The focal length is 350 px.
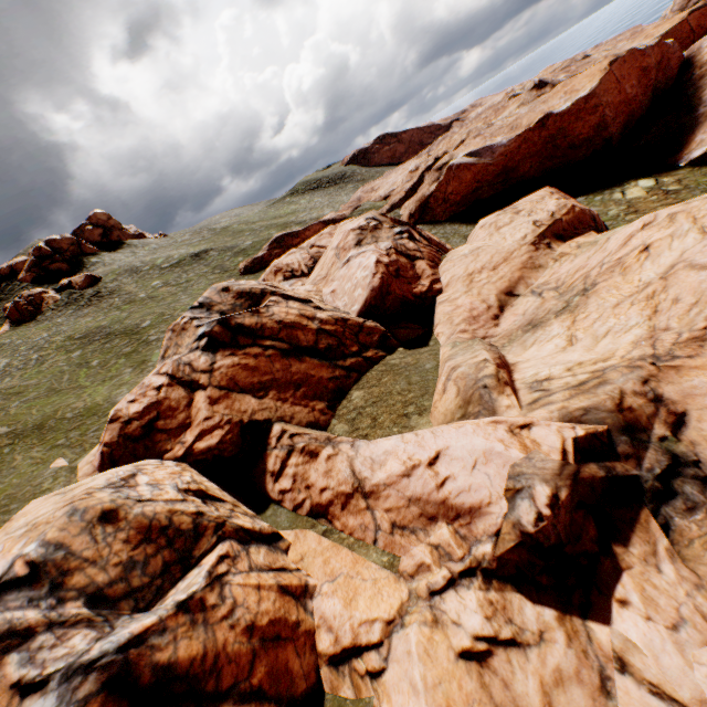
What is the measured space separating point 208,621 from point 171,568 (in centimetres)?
232

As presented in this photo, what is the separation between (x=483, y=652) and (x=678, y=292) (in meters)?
14.8

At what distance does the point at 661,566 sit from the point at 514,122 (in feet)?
170

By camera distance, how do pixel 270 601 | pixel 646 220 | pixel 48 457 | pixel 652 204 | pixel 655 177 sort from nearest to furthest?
pixel 270 601, pixel 646 220, pixel 48 457, pixel 652 204, pixel 655 177

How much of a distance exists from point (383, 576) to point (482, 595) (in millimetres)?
3280

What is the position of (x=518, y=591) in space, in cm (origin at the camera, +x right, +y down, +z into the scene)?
(482, 694, 1031)

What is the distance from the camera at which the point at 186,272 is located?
50375 mm

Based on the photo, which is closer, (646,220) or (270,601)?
(270,601)

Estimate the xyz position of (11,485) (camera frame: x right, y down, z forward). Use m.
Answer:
(-20.01, 7.73, 20.69)

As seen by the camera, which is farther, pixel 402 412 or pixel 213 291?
pixel 213 291

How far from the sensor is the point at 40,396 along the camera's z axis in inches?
1161

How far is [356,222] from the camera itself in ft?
108

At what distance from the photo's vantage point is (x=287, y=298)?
23781 mm

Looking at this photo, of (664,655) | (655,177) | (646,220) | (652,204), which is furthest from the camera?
(655,177)

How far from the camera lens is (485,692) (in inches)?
344

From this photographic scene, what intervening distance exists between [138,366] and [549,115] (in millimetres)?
48226

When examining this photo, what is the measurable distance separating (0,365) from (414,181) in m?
53.8

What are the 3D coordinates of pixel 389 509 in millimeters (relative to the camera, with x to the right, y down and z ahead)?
(1356, 5904, 13352)

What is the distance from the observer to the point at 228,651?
29.7 ft

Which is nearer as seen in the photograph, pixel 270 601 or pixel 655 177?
pixel 270 601

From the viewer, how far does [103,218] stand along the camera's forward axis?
64.9 meters

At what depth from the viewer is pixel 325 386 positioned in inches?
794

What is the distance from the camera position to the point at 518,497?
10945mm
